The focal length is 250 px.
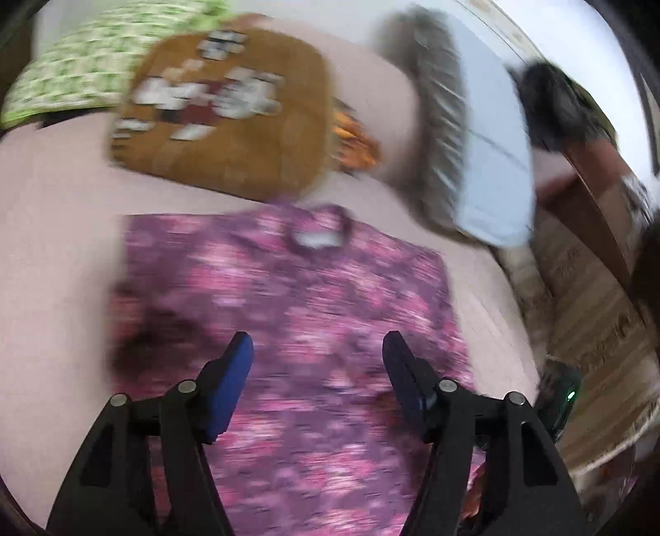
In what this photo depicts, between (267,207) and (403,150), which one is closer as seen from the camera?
(267,207)

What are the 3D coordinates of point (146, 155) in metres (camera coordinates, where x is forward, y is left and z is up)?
(0.250, 0.224, 0.149)

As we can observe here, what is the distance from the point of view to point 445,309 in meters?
0.344

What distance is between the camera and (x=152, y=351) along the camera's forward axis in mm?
181

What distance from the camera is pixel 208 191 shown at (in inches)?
11.54

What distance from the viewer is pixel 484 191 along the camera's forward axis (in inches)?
14.12

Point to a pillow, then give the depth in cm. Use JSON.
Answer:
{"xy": [491, 144], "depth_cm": 33.7}

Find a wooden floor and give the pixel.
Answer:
(590, 297)

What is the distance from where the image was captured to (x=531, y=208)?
1.457 feet

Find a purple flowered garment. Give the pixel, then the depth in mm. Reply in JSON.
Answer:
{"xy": [297, 313], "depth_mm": 260}

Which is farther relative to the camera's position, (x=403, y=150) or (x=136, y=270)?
(x=403, y=150)

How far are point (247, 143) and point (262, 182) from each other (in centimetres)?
6.0

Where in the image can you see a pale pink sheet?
[62, 231]

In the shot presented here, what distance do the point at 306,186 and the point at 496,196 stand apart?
0.351 metres

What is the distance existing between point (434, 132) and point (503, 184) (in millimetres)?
170

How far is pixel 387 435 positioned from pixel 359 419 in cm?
4.2

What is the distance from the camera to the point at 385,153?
43.3 cm

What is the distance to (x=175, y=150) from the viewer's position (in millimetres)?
263

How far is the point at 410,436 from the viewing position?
23.3 cm

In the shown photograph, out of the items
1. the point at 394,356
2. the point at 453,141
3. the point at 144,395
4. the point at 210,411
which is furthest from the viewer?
the point at 453,141

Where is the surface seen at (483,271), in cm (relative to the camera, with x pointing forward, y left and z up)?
(44.8, -34.2, -0.2)
